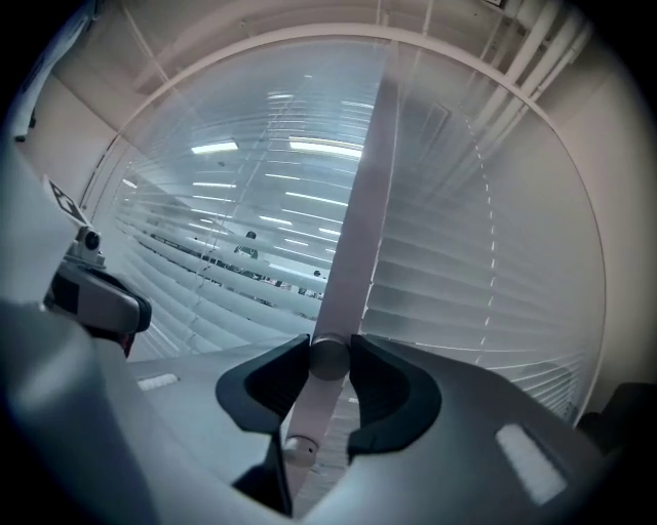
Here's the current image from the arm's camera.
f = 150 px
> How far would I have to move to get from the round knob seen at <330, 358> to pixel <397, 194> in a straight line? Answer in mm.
It's about 179 mm.
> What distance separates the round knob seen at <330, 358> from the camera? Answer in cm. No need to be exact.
Maybe 10 cm.
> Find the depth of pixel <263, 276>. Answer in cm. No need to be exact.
Looks like 17 cm.
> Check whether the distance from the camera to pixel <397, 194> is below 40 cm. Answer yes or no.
Yes
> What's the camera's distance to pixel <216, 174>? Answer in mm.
Somewhere near 220 mm.
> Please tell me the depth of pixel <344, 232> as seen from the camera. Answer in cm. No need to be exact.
Estimated at 11 cm.
